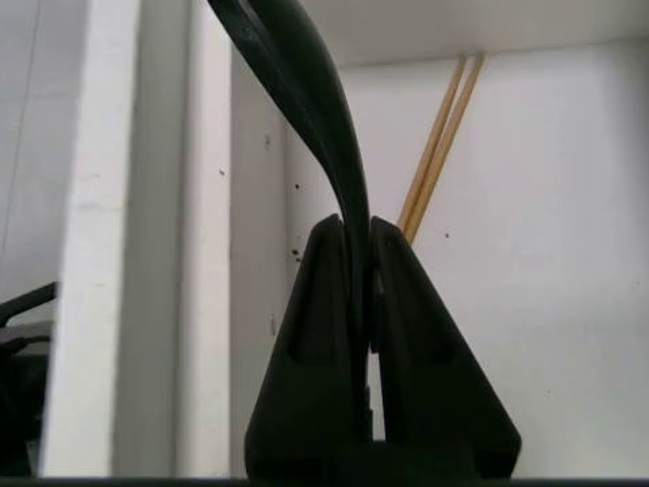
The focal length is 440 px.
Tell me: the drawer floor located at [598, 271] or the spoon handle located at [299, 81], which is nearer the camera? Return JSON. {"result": "spoon handle"}
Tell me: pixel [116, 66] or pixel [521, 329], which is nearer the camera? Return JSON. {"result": "pixel [116, 66]"}
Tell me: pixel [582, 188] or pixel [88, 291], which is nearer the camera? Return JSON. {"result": "pixel [88, 291]"}
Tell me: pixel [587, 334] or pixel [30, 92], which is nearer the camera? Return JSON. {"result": "pixel [587, 334]"}
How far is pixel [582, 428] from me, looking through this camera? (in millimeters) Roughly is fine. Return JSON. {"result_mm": 241}
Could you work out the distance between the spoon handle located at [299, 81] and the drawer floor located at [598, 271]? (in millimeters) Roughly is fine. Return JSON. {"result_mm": 245}
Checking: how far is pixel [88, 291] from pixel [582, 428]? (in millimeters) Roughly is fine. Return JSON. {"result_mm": 256}
